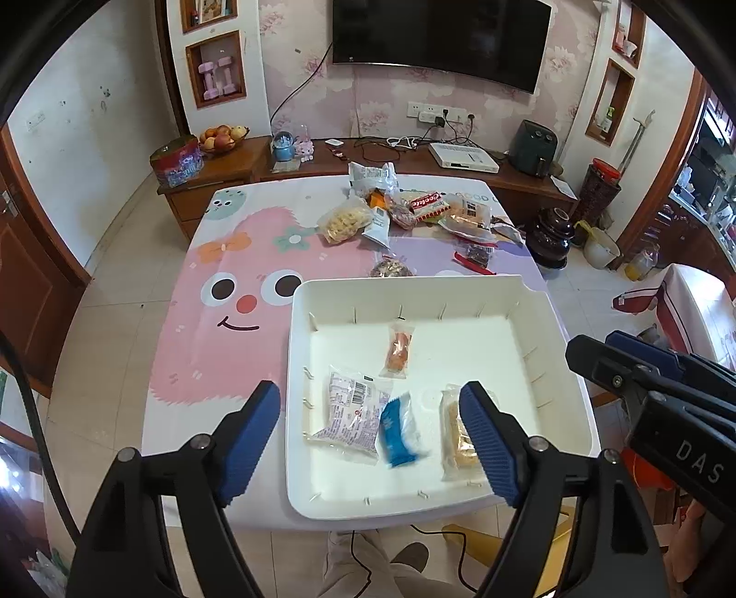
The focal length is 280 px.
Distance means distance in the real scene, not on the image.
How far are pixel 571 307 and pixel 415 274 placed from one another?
1326 millimetres

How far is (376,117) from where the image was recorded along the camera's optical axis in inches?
50.58

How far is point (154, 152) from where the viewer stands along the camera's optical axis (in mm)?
880

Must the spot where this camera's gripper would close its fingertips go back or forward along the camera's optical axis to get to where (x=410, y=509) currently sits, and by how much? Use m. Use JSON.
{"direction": "forward", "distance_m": 0.066}

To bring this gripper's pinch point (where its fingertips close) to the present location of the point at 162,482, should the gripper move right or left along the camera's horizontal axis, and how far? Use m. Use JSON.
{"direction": "left", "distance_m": 0.062}

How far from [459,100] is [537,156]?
1.723 ft

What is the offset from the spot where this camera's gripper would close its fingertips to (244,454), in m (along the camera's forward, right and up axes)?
(-0.049, -0.041, -0.014)

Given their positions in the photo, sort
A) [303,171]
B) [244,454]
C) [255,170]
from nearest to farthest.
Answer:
[244,454] → [255,170] → [303,171]

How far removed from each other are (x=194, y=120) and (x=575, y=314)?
2.299 meters

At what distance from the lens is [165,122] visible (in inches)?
70.89

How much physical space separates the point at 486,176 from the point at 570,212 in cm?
66.2

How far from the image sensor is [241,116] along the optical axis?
1.089 m

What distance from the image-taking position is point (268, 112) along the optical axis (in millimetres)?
1184

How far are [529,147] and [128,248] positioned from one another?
263.6 cm

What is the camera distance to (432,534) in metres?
0.722

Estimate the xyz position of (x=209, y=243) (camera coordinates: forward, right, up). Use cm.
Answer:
(47.7, -30.3, 13.2)

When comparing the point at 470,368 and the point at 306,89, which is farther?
the point at 306,89

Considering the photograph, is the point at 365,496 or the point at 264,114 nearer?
the point at 365,496

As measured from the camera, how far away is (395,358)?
348 millimetres

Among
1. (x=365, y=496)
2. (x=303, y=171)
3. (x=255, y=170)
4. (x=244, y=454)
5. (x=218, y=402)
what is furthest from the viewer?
(x=303, y=171)

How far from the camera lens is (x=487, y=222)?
0.474m

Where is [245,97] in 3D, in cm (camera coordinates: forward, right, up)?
(100.8, -59.9, 106.4)

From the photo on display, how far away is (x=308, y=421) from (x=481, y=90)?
1717mm

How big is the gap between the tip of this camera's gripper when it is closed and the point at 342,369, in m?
0.225

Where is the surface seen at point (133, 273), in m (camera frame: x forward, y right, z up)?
(1.310, -1.453, 0.241)

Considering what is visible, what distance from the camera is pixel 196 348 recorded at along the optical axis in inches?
14.23

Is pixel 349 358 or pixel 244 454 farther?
pixel 349 358
